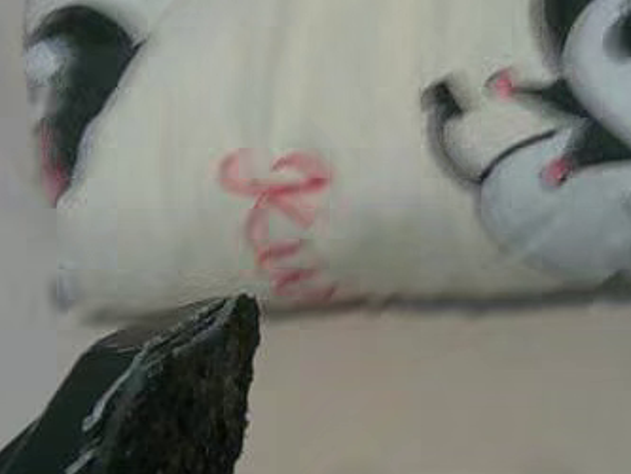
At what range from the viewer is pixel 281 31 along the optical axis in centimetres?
34.8

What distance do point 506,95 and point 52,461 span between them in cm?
26.0

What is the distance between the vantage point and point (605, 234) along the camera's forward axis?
0.289m

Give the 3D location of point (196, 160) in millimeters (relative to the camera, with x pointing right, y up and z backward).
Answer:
(-49, 32, -333)

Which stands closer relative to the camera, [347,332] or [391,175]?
[391,175]

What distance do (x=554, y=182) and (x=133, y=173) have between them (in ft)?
0.581

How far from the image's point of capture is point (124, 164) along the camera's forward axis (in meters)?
0.345

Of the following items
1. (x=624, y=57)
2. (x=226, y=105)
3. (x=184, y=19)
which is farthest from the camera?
(x=184, y=19)

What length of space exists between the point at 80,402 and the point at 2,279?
1.241 feet

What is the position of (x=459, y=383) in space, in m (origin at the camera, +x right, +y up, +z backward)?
(0.064, -0.066, -0.339)

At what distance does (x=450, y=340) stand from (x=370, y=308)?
0.041m

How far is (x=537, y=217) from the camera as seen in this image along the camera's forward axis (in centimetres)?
29.3

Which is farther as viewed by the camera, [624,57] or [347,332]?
[347,332]

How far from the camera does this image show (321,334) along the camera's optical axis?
1.198 feet

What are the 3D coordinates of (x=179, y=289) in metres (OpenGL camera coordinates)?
(-0.060, -0.024, -0.358)

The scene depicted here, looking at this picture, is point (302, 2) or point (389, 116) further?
point (302, 2)

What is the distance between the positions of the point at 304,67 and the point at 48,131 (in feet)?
0.549

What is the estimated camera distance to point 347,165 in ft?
1.027

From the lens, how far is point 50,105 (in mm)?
435

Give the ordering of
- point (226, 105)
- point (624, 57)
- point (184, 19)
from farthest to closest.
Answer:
point (184, 19), point (226, 105), point (624, 57)

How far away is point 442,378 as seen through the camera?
34.2 centimetres

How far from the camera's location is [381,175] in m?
0.308

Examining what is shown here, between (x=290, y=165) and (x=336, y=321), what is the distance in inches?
3.35
